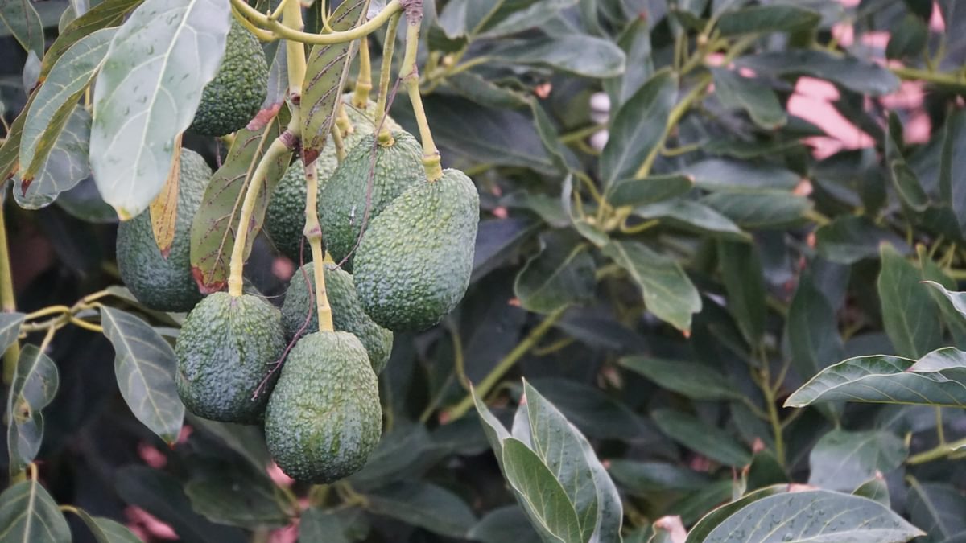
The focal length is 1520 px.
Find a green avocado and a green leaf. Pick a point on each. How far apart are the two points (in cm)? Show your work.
Green avocado: pixel (294, 188), depth ~ 91.8 cm
Green leaf: pixel (815, 520), depth ~ 91.4 cm
Difference in the image plane ~ 37.3 cm
Depth difference = 91.8 - 91.4 = 0.4 cm
Distance = sqrt(difference in the image plane**2 + depth difference**2) = sqrt(37.3**2 + 0.4**2) = 37.3 cm
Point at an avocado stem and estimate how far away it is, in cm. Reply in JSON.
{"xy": [315, 246], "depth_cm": 85.5}
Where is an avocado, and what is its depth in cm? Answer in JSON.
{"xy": [146, 255], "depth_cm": 92.2}
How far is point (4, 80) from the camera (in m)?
1.20
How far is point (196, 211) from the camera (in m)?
0.91
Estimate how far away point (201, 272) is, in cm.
90.4
